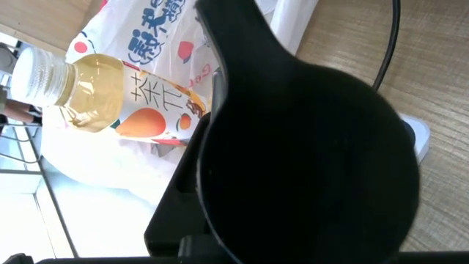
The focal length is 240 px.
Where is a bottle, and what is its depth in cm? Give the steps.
Pixel: (106, 94)
Edges: (100, 130), (117, 59)
Span in the image = √((117 - 100)² + (130 - 59)²) = 73 px
Actual span ≈ 6.2 cm
Depth = focal length · actual span / span in the image = 240 · 6.2 / 73 = 20.4 cm
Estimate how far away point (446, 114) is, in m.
0.179
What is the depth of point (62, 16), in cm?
61.4
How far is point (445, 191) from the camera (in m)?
0.170
